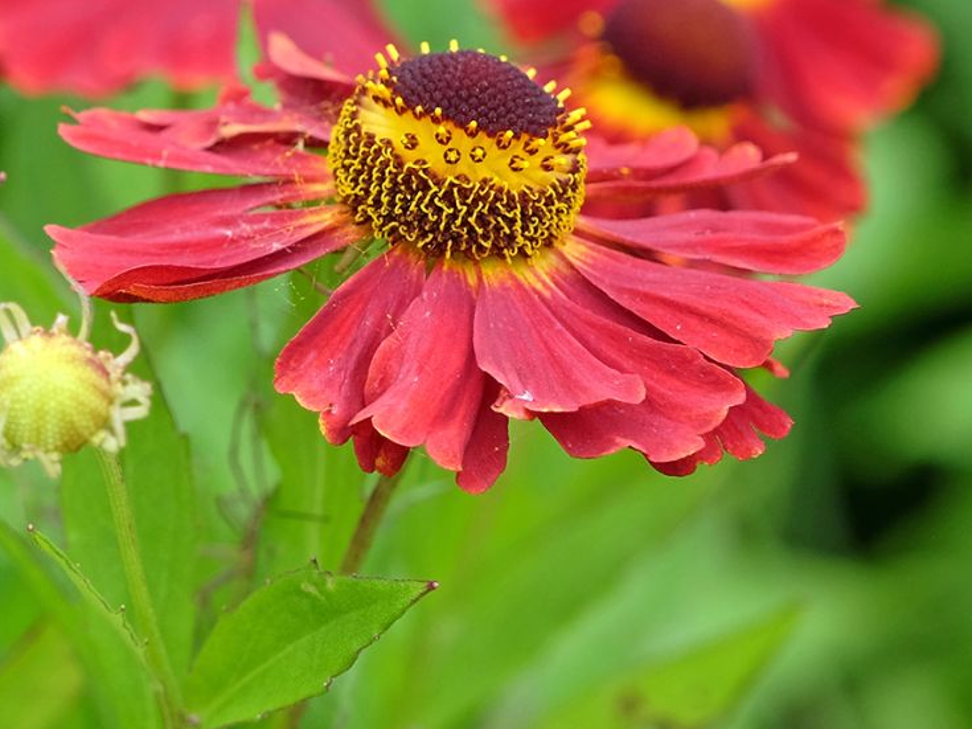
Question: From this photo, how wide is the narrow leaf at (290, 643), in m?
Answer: approximately 0.009 m

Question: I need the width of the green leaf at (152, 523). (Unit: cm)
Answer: approximately 1.0 cm

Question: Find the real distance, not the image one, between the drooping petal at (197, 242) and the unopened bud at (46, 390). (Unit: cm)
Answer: approximately 2.1 cm

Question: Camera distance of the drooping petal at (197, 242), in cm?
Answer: approximately 24.1 cm

